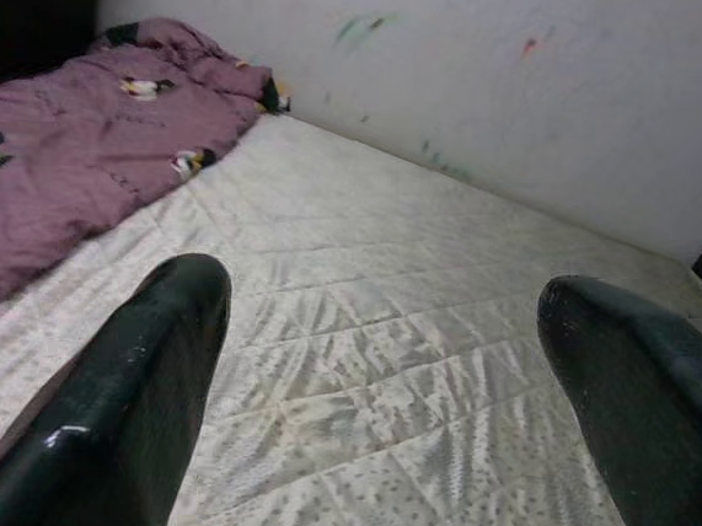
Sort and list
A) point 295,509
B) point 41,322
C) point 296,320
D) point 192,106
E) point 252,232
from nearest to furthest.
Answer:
point 295,509 < point 41,322 < point 296,320 < point 252,232 < point 192,106

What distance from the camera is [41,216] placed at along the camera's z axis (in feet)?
2.205

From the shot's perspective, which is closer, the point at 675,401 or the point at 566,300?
the point at 675,401

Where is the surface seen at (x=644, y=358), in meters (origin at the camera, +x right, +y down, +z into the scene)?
(0.041, 0.013, 0.069)

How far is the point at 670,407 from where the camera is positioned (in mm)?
64

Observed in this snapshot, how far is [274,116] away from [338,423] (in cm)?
99.7

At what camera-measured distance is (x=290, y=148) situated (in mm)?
1225

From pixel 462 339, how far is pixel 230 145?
0.653 meters

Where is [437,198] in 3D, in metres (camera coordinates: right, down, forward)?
(0.216, -0.163, 1.258)

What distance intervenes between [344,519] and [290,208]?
609mm

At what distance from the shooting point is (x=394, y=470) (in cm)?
55.5

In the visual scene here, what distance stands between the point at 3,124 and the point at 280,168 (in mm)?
505

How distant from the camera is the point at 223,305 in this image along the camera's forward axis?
99 mm

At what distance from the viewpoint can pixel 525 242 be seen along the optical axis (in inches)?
47.65

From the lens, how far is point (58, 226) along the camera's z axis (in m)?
0.669

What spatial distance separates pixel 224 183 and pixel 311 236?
0.696ft

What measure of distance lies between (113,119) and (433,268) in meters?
0.684

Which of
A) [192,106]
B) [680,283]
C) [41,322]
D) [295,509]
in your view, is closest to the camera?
[295,509]

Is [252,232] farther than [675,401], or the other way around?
[252,232]

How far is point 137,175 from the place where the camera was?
0.847 m

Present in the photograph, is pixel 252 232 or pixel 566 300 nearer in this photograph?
pixel 566 300

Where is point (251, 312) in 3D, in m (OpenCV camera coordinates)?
(-0.137, 0.068, 0.690)

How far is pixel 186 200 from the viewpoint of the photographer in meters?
0.874
